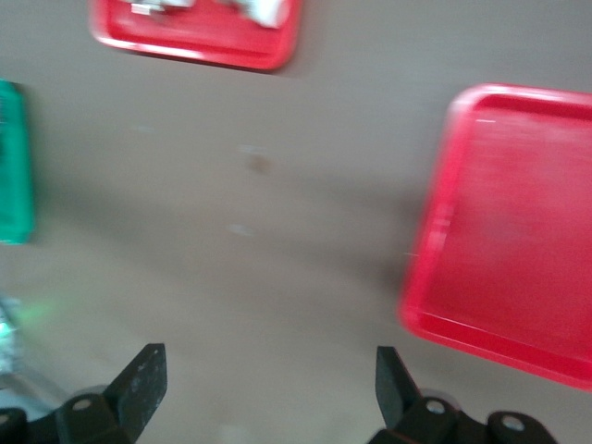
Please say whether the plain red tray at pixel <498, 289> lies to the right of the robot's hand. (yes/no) Yes.
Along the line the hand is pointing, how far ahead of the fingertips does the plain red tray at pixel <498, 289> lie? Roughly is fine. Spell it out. Two hundred ninety-nine millimetres.
